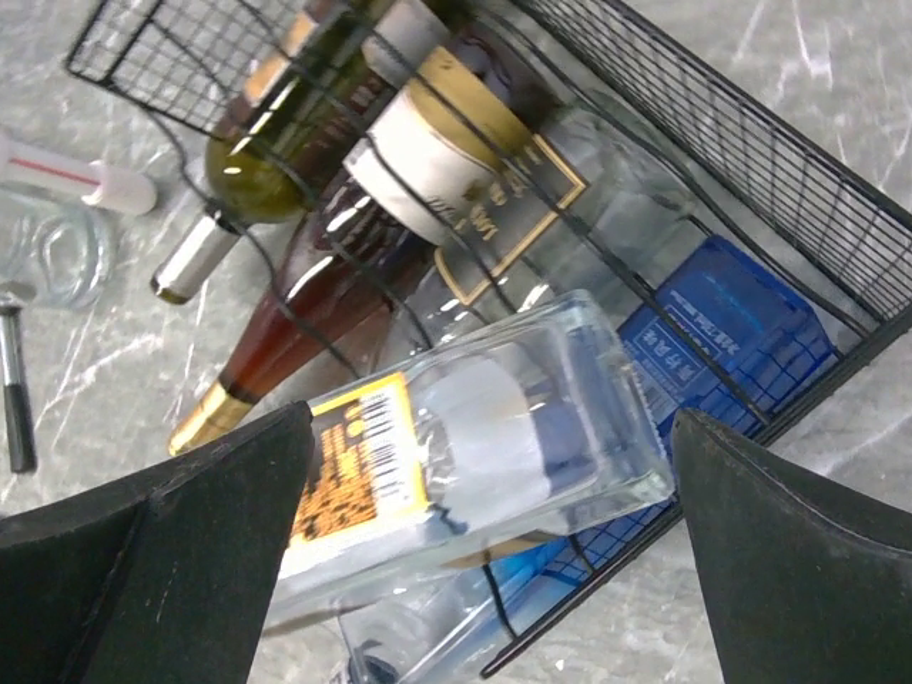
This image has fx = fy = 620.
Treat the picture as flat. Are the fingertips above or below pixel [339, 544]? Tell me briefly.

In the picture, the fingertips are above pixel [339, 544].

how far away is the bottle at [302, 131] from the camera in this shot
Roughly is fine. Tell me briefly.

The bottle at [302, 131] sits about 36cm away.

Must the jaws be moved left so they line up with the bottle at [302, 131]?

yes

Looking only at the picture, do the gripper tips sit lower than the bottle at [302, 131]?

Yes.

